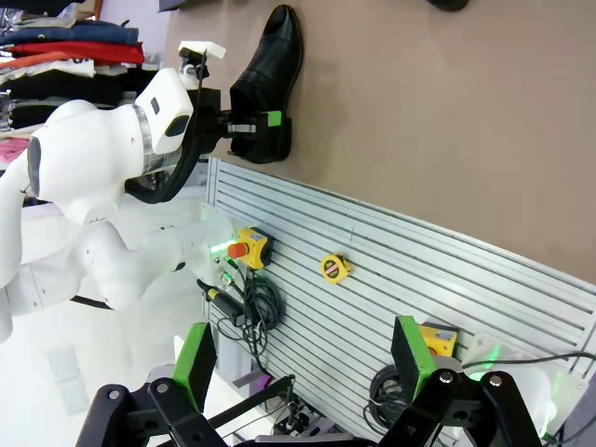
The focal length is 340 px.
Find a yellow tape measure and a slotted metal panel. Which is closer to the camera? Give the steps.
Yellow tape measure: at (334, 268), depth ≈ 68.8 cm
Slotted metal panel: at (391, 262), depth ≈ 61.7 cm
Comparison: 61.7 < 68.8
Closer: slotted metal panel
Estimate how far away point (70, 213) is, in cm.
32.2
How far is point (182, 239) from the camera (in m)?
0.813
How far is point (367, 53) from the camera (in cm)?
42.6
